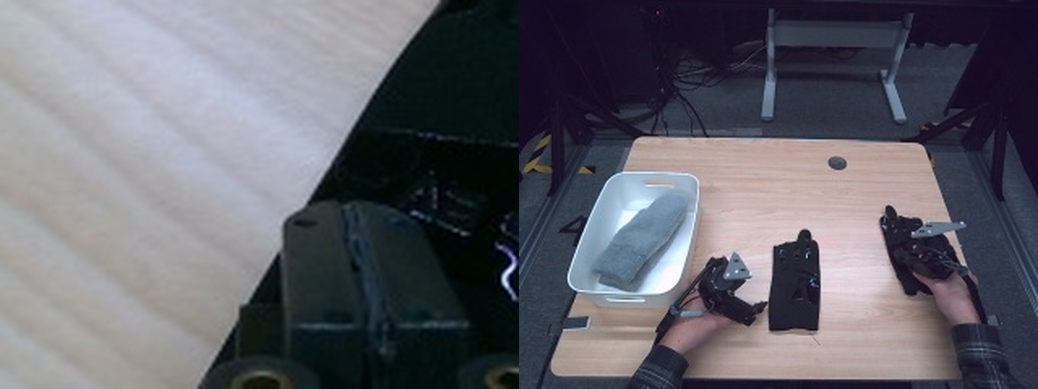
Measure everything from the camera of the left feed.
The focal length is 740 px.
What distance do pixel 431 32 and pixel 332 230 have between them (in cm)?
4.7

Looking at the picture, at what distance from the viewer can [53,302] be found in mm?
119

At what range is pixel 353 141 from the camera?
10.8 centimetres

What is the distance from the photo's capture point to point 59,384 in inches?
4.48

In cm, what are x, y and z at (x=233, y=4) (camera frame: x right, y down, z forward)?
(-0.5, -3.5, 14.0)

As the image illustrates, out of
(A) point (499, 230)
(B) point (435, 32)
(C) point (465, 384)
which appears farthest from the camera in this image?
(B) point (435, 32)

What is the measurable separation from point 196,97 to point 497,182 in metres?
0.06

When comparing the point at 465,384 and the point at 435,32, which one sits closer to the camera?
the point at 465,384

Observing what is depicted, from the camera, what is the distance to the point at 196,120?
13.1cm

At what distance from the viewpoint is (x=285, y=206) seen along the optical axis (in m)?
0.12

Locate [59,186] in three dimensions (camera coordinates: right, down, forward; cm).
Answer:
(-3.4, -0.1, 12.7)

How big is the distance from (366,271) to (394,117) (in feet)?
0.10

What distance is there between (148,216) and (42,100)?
0.099 ft

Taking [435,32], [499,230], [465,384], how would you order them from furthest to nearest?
[435,32] > [499,230] > [465,384]

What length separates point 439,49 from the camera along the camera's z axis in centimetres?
11.7

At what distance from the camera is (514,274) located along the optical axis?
0.329 feet

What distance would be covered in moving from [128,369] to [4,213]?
3.4 cm

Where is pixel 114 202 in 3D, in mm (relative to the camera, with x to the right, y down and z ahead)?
(-24, 2, 125)

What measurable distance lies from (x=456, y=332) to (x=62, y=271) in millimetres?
70

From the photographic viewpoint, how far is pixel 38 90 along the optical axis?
0.440ft

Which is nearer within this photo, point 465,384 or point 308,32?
point 465,384

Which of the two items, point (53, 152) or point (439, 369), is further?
point (53, 152)

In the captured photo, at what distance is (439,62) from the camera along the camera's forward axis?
0.378ft
